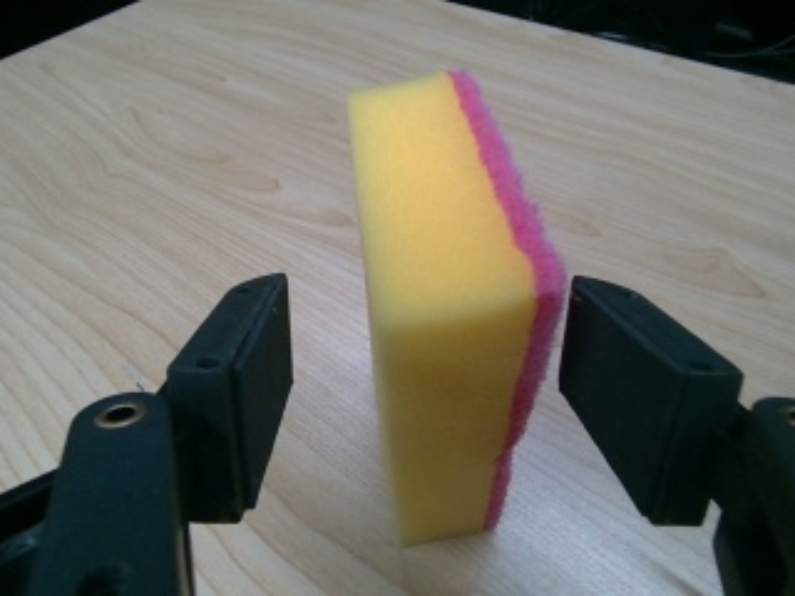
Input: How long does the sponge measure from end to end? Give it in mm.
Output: 120
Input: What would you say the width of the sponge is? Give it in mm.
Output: 29
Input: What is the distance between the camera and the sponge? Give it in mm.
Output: 80
